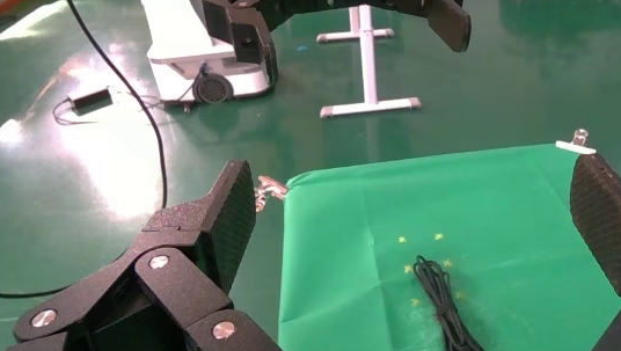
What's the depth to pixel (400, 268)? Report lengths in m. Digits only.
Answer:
0.765
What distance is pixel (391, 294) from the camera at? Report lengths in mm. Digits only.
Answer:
727
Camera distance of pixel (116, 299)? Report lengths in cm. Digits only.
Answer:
10.3
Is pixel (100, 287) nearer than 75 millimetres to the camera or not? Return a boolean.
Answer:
false
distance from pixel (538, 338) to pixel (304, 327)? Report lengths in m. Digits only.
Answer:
0.310
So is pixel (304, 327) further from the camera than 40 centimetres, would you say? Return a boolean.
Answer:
true
